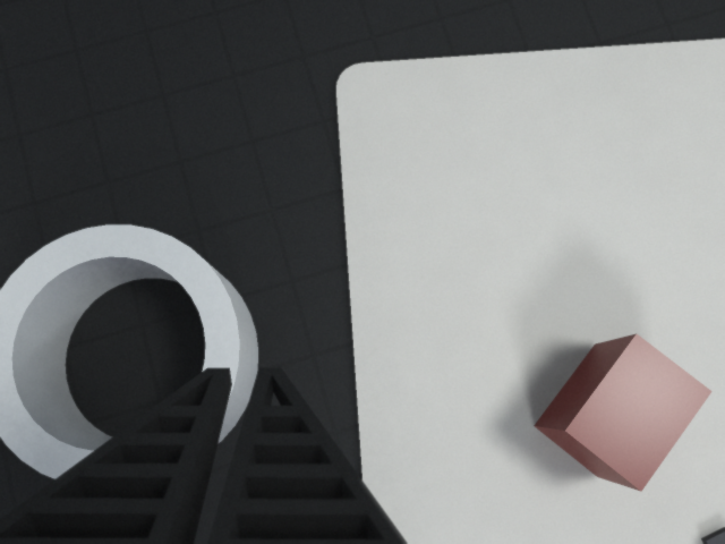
**Estimate depth: the block located at 623,410.**
257 mm

**Which one is closer up, the point at 236,328 or the point at 104,41?**
the point at 236,328

**In this picture, how far from the camera is the point at 506,540?**
295 mm

**Determine the distance from the point at 205,298 to the block located at 623,410.**
168 mm

**How far is the point at 612,11 from the point at 359,328?**
207 mm

**how far apart the point at 104,41 and the point at 236,328**
178 mm

**At what distance from the camera does the point at 606,215 appear?**
322 mm

**What is the distance between the camera and the point at 359,328?**
312 mm

